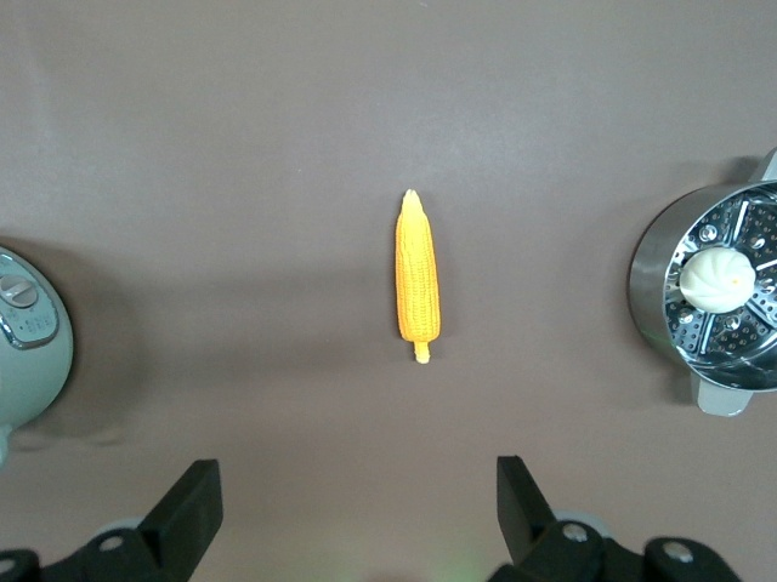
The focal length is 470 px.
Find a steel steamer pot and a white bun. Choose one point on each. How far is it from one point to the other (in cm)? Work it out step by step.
Steel steamer pot: pixel (663, 291), depth ≈ 51.3 cm
White bun: pixel (714, 275), depth ≈ 54.9 cm
Offset across the image ≈ 8.4 cm
Depth offset = 54.9 - 51.3 = 3.6 cm
Total distance = √(offset across the image² + depth offset²) = √(8.4² + 3.6²) = 9.1 cm
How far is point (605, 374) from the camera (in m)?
0.610
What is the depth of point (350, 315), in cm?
59.6
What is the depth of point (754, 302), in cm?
58.5
